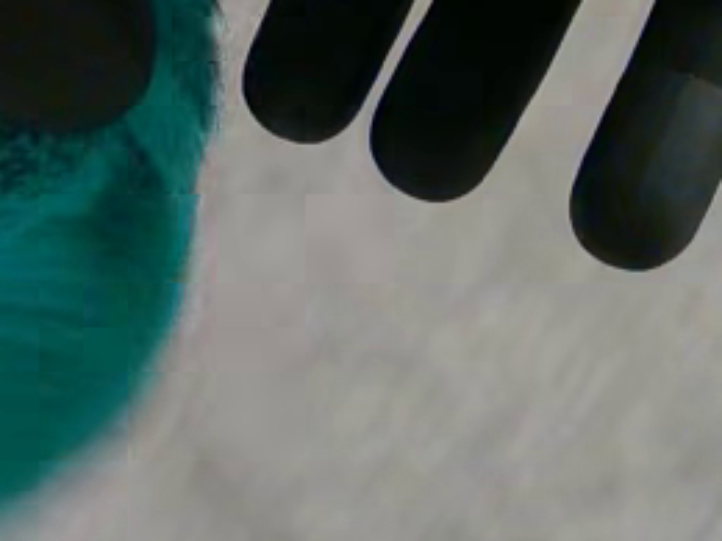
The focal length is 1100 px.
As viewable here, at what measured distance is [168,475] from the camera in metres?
0.666

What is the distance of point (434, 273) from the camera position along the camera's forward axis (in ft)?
2.099

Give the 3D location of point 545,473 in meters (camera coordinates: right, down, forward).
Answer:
(0.105, 0.116, 0.638)

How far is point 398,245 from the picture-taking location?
2.104ft

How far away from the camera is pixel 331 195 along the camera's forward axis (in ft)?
2.113

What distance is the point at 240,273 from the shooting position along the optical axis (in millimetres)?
653

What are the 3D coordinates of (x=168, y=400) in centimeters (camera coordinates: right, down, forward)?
(-11.8, 7.9, 66.3)

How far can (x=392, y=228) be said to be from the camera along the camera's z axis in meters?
0.641

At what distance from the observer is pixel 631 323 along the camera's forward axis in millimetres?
628

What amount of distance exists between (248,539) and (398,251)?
196 millimetres

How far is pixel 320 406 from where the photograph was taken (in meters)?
0.652

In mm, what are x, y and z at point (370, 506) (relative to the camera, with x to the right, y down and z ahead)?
(5, 139, 652)

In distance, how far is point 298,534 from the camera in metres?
0.658
